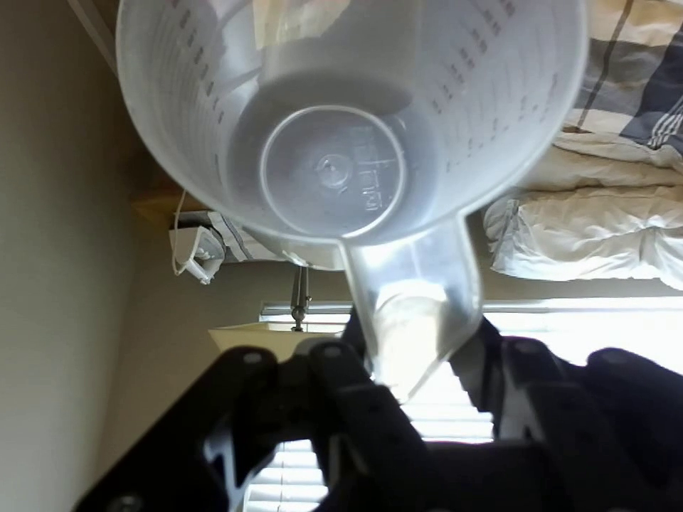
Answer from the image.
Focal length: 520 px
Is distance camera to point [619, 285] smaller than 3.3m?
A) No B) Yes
B
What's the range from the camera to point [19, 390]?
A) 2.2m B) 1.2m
B
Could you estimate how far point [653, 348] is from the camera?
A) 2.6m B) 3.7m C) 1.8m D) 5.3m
C
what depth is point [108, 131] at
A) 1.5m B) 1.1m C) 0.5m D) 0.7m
A
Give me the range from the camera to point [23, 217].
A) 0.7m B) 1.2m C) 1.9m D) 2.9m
B
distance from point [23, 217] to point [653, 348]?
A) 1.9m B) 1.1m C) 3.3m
A
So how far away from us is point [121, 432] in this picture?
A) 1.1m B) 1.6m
B
